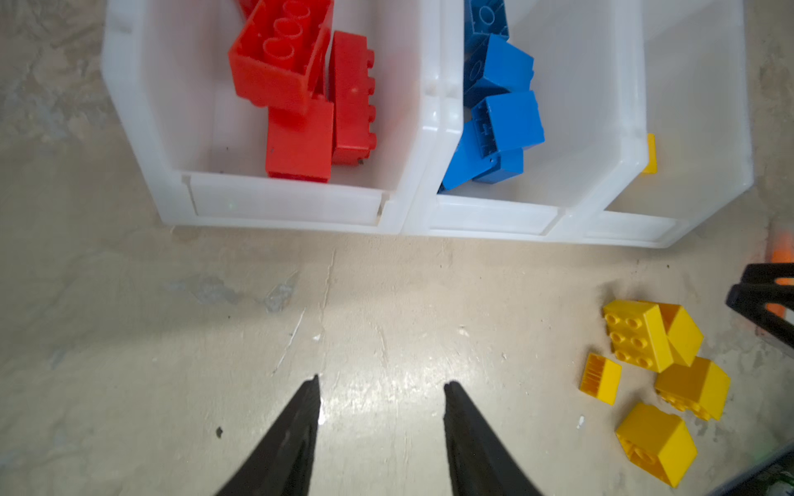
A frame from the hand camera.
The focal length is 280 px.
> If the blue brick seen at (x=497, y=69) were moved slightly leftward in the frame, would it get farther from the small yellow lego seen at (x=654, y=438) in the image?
yes
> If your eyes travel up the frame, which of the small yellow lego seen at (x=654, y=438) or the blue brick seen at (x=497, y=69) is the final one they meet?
the blue brick
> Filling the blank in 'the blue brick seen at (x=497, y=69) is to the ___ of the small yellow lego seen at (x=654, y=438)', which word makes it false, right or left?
right
